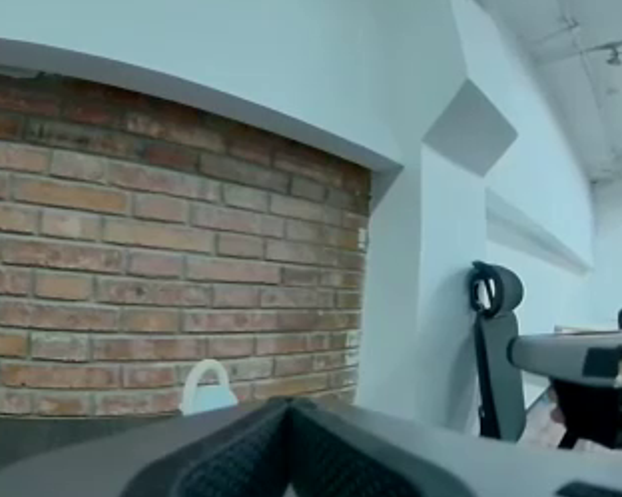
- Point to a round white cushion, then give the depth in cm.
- I can't answer that: there isn't a round white cushion in the photo.
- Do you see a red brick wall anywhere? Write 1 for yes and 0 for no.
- 1
